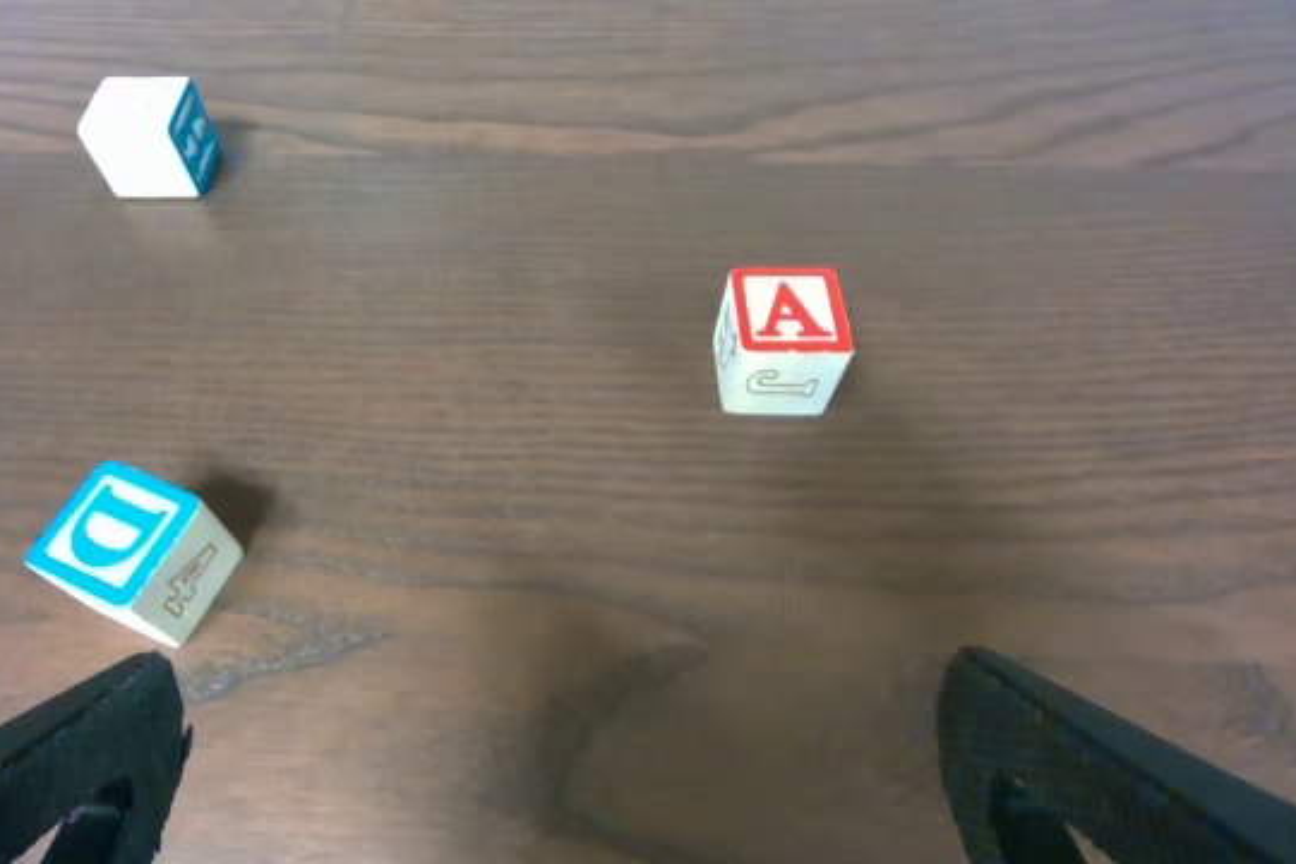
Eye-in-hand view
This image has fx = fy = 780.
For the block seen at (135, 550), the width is 39mm.
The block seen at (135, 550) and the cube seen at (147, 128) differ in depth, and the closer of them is the block.
